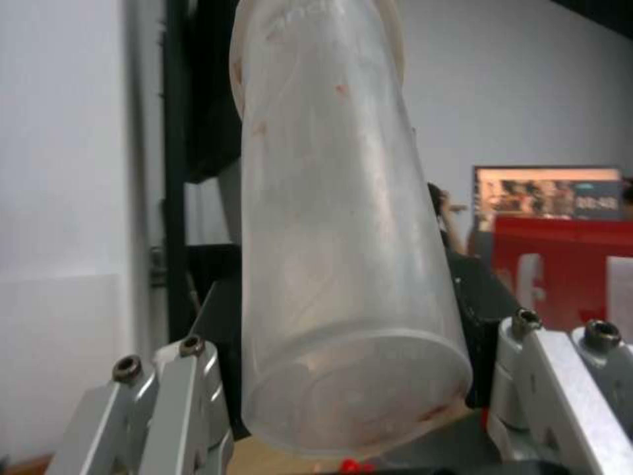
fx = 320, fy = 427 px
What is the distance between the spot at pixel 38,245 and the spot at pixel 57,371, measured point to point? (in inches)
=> Somewhere around 7 in.
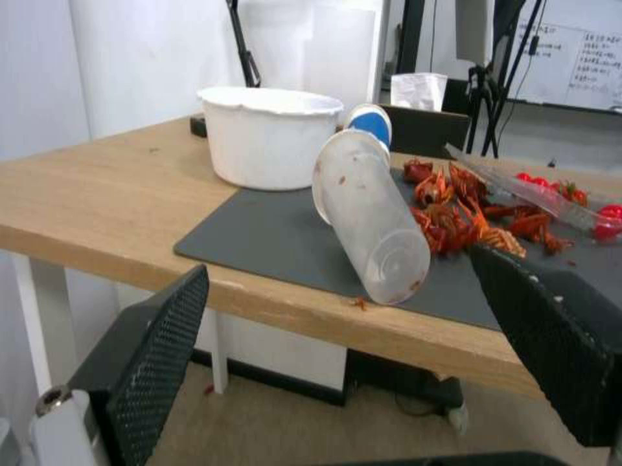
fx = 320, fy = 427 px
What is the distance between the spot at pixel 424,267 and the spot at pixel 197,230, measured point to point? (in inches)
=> Somewhere around 10 in.
